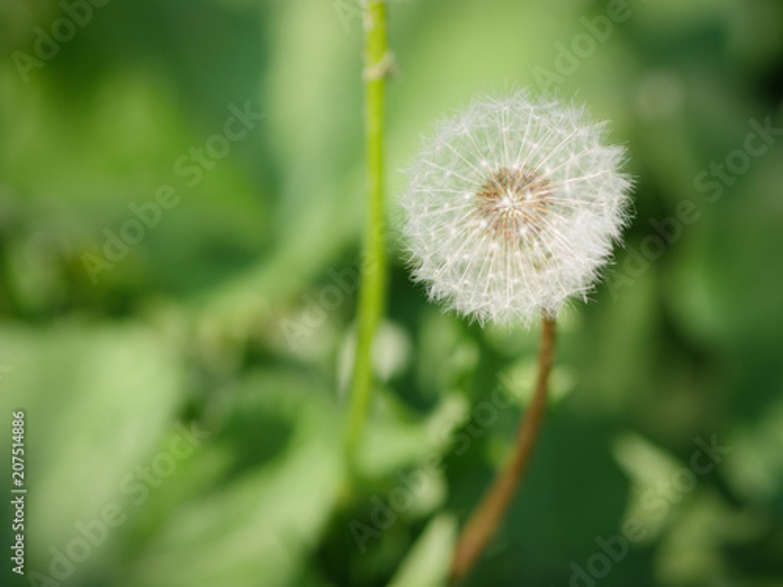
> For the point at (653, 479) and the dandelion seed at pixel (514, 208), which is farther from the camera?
The point at (653, 479) is more distant.
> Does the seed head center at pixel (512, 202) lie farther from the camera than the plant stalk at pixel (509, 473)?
no
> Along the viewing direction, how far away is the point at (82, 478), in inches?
15.4 inches.
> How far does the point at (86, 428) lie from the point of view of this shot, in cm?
It's about 40.0 centimetres away.
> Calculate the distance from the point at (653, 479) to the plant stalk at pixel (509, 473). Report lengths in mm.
Best guess: 119 millimetres.
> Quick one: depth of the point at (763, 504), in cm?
40.9 centimetres.
